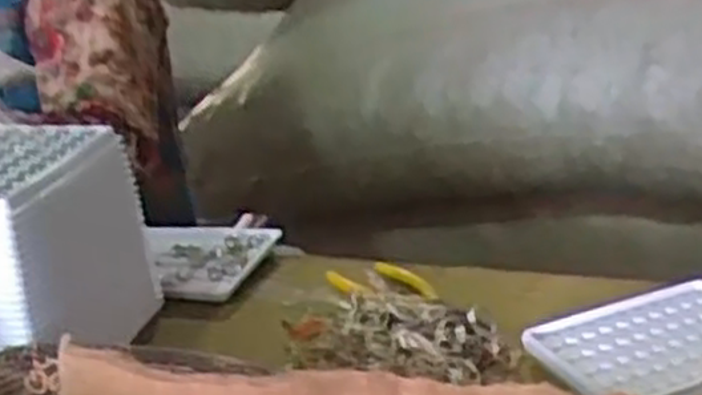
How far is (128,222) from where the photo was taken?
1.882 feet

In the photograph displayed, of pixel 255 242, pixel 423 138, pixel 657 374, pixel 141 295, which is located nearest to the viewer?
pixel 657 374

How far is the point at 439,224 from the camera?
1.479 meters

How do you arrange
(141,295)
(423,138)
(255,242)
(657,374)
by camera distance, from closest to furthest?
(657,374) → (141,295) → (255,242) → (423,138)

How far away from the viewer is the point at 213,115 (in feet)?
4.217

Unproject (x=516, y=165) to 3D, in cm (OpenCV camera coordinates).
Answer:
(21.8, -4.2, 132.7)

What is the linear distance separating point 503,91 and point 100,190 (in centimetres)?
82.4

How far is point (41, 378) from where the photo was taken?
471 millimetres

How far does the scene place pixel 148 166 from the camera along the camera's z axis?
0.924m

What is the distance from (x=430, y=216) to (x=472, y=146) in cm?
19.1

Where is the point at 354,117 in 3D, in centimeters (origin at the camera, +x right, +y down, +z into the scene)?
(0.5, -9.9, 126.7)

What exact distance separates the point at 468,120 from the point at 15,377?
87.5 cm

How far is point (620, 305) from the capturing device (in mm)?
585

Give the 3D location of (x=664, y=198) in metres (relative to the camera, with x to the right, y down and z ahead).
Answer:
(0.420, 0.001, 1.333)

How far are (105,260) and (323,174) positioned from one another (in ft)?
2.592

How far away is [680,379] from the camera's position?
0.515m

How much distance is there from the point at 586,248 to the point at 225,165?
53.6 centimetres

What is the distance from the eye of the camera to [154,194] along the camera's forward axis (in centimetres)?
95.3

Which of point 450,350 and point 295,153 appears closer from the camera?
point 450,350

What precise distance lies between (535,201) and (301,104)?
0.369 meters

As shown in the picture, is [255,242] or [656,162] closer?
[255,242]

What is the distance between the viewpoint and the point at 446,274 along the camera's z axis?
65.3 cm
